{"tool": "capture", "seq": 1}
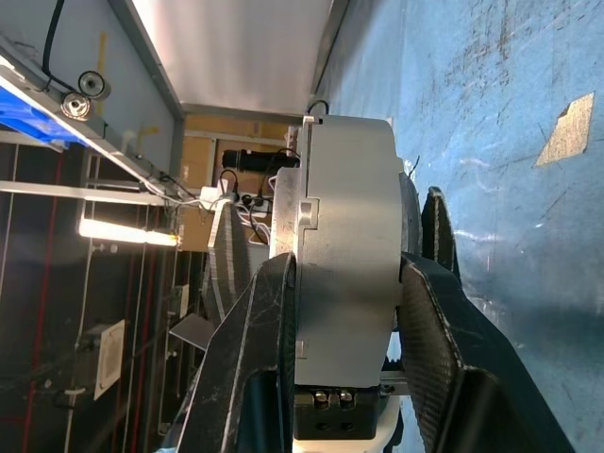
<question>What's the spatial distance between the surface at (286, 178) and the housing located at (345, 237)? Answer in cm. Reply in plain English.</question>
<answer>As the crow flies, the surface at (286, 178) to the housing located at (345, 237) is 3 cm.</answer>
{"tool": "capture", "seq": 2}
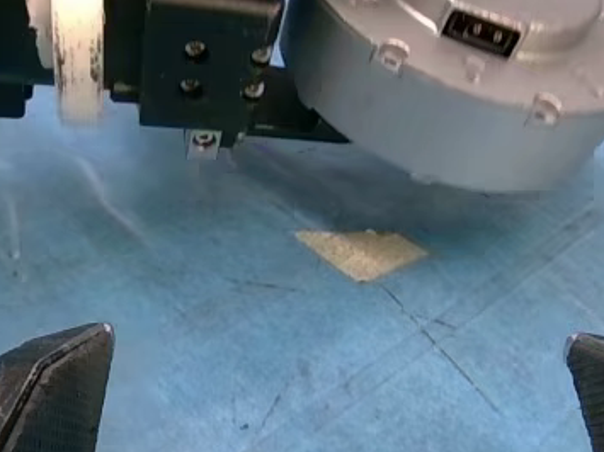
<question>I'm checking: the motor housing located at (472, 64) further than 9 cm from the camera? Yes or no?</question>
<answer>yes</answer>
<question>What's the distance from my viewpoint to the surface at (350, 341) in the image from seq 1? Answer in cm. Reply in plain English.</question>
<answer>From where the picture was taken, the surface at (350, 341) in the image from seq 1 is about 10 cm away.</answer>
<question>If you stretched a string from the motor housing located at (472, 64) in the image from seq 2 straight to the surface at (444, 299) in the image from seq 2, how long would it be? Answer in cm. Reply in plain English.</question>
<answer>The motor housing located at (472, 64) in the image from seq 2 and the surface at (444, 299) in the image from seq 2 are 6 cm apart.</answer>
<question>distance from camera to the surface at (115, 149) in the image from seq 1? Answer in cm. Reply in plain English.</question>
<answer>The picture puts the surface at (115, 149) in the image from seq 1 at a depth of 64 cm.</answer>
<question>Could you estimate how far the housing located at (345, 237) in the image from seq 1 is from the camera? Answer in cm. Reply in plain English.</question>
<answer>In camera coordinates, the housing located at (345, 237) in the image from seq 1 has a depth of 9 cm.</answer>
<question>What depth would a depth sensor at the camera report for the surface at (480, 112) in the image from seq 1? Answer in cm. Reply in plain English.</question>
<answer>The surface at (480, 112) in the image from seq 1 is at a depth of 22 cm.</answer>
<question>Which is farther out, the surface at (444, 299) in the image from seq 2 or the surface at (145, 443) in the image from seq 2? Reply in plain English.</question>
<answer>Of the surface at (444, 299) in the image from seq 2 and the surface at (145, 443) in the image from seq 2, the camera is farther from the surface at (444, 299) in the image from seq 2.</answer>
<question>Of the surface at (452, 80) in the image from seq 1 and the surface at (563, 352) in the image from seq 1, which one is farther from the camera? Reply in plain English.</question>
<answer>Out of the surface at (563, 352) in the image from seq 1 and the surface at (452, 80) in the image from seq 1, the one further from the camera is the surface at (452, 80) in the image from seq 1.</answer>
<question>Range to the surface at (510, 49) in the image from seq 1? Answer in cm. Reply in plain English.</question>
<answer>Seen from the camera, the surface at (510, 49) in the image from seq 1 lies at a depth of 20 cm.</answer>
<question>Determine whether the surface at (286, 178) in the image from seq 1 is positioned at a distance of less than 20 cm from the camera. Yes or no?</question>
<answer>yes</answer>
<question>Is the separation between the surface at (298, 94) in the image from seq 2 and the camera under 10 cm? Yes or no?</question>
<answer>no</answer>
